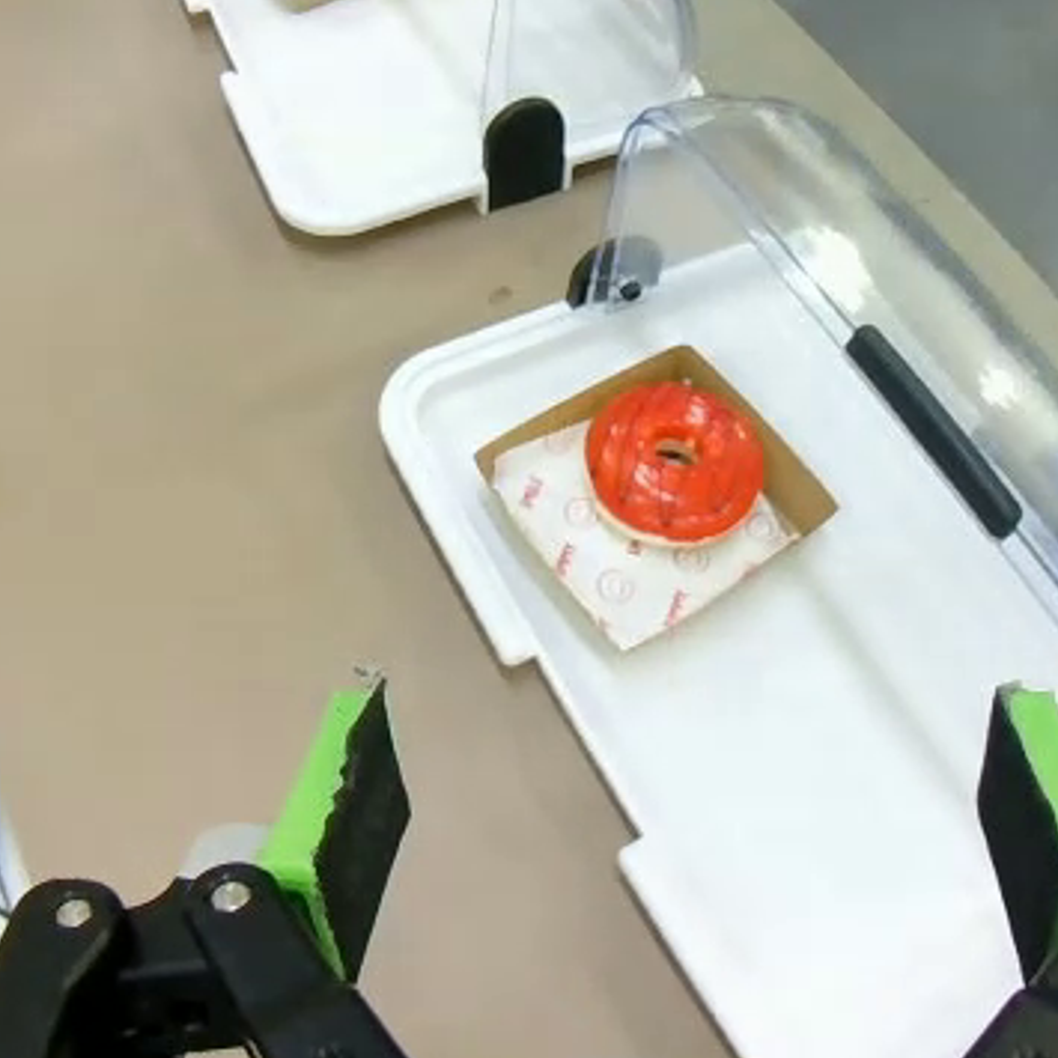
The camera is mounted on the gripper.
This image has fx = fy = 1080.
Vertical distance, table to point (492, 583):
24 millimetres.
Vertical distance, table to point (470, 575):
23 millimetres.
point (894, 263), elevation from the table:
166 millimetres.
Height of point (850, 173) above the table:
160 millimetres.
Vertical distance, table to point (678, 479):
33 millimetres.
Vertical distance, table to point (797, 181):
166 millimetres.
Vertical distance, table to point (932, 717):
0 millimetres.
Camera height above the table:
489 millimetres.
